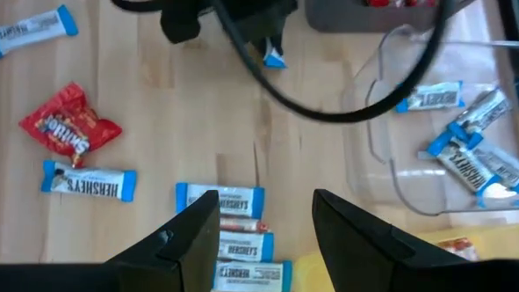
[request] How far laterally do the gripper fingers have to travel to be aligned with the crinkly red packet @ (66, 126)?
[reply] left 20.1cm
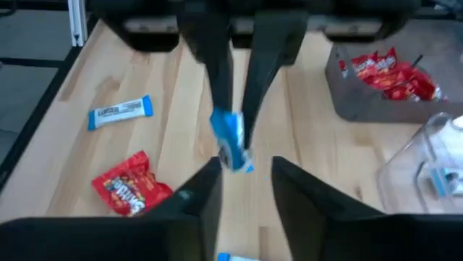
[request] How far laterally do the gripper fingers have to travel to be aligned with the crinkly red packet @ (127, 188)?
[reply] left 13.3cm
